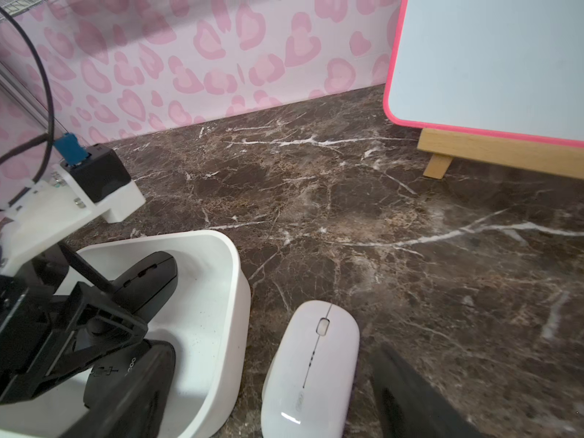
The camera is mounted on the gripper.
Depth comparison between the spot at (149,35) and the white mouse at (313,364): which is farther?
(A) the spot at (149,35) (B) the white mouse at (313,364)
(A)
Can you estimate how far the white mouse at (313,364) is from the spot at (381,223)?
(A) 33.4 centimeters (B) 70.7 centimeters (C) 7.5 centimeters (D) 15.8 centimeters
(D)
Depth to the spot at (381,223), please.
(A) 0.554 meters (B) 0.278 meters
(B)
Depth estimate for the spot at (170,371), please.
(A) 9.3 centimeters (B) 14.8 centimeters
(A)
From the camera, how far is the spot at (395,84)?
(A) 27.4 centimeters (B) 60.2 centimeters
(A)
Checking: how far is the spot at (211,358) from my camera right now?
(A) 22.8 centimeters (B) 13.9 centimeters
(A)
